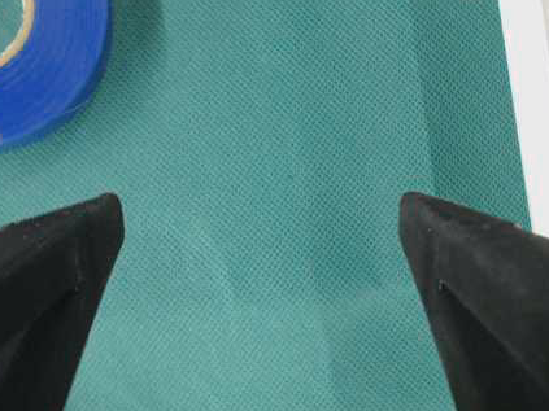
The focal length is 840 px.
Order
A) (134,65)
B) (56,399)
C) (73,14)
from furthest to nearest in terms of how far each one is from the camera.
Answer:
(134,65) → (73,14) → (56,399)

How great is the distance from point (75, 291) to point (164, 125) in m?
0.114

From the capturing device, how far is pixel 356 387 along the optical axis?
9.70 inches

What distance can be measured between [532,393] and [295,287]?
5.08 inches

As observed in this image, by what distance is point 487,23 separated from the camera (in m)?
0.252

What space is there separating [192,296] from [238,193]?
32 mm

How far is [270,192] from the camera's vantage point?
9.65 inches

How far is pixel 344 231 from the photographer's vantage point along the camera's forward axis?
9.72 inches

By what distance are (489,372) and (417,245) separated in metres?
0.029

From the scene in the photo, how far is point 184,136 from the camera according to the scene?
9.57 inches

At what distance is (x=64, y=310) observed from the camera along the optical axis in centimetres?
13.3

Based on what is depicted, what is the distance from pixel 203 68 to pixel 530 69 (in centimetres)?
9.1

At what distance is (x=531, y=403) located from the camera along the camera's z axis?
11.9 centimetres

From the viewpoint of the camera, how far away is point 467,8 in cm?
25.1

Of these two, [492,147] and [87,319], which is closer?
[87,319]

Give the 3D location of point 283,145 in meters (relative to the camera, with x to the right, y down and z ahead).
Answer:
(0.003, -0.017, 0.246)

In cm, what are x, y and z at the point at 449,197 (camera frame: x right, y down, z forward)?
(5.2, -0.2, 25.0)

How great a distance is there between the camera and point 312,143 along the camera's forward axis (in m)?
0.247

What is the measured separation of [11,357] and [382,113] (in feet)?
0.491

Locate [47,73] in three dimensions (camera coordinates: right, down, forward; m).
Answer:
(-0.060, -0.035, 0.221)

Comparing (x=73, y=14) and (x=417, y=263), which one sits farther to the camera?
(x=73, y=14)

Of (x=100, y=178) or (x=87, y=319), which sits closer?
(x=87, y=319)

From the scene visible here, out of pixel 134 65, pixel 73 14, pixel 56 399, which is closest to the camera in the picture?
pixel 56 399
